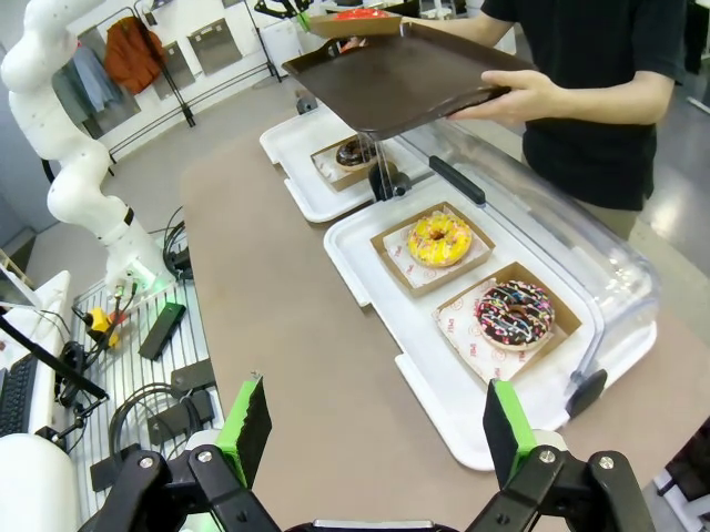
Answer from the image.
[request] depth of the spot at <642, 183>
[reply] Roughly 23.6 inches.
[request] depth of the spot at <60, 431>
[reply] Roughly 29.5 inches.
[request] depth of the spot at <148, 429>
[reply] Roughly 26.8 inches.
